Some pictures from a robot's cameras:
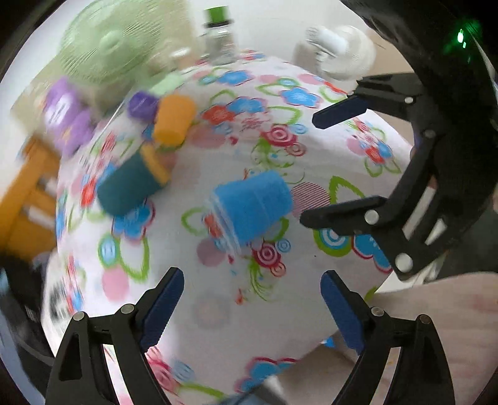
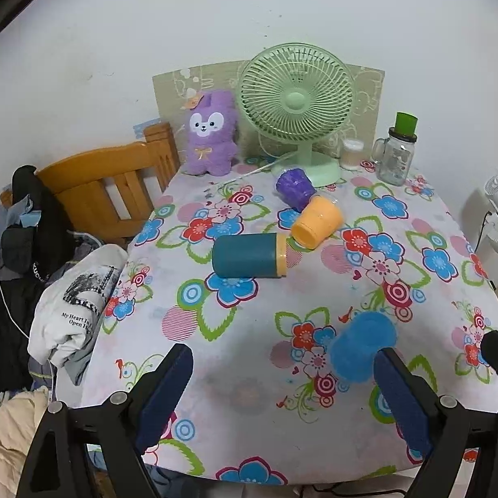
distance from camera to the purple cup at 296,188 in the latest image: 459 mm
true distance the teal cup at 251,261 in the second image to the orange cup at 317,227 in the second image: 121 mm
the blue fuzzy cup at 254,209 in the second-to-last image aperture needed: 77 mm
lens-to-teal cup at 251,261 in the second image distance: 356 mm
